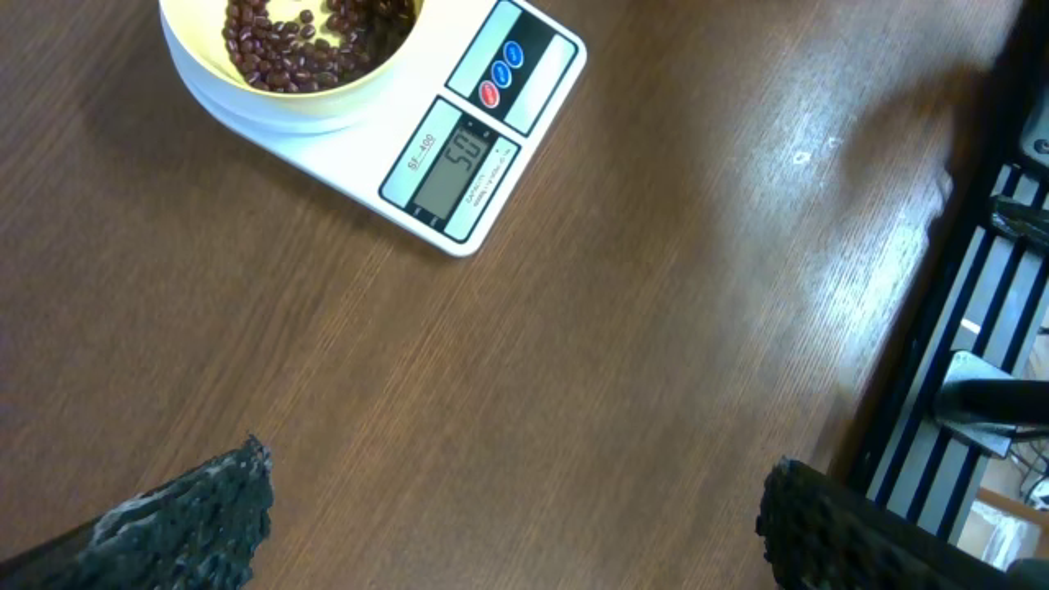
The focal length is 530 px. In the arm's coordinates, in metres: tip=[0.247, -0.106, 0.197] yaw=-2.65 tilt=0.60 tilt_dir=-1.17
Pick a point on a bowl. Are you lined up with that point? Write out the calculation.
Bowl: pixel (333, 107)
Spot straight below the gripper: (501, 408)
Gap right in the image ≈ -0.085 m
Gap up in the image ≈ 0.149 m
Image right, in the arm's axes = (cos(yaw), sin(yaw)) = (cos(-2.65), sin(-2.65)) = (-0.882, -0.472)
Image up, in the arm's axes = (-sin(yaw), cos(yaw)) = (0.472, -0.882)
Move = gap right × image right + gap up × image up = -0.085 × (-0.882, -0.472) + 0.149 × (0.472, -0.882) = (0.145, -0.091) m
Target = tip + move = (0.247, -0.106) + (0.145, -0.091) = (0.392, -0.197) m
Distance to move = √(0.145² + (-0.091)²) = 0.171 m
Lined up (within 0.02 m)? 0.171 ≥ 0.02, so no
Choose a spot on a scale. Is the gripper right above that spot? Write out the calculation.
Scale: pixel (428, 158)
Spot straight below the gripper: (501, 408)
Gap right in the image ≈ -0.042 m
Gap up in the image ≈ 0.138 m
Image right, in the arm's axes = (cos(yaw), sin(yaw)) = (cos(-2.65), sin(-2.65)) = (-0.882, -0.472)
Image up, in the arm's axes = (-sin(yaw), cos(yaw)) = (0.472, -0.882)
Move = gap right × image right + gap up × image up = -0.042 × (-0.882, -0.472) + 0.138 × (0.472, -0.882) = (0.102, -0.102) m
Target = tip + move = (0.247, -0.106) + (0.102, -0.102) = (0.349, -0.208) m
Distance to move = √(0.102² + (-0.102)²) = 0.144 m
Lined up (within 0.02 m)? 0.144 ≥ 0.02, so no
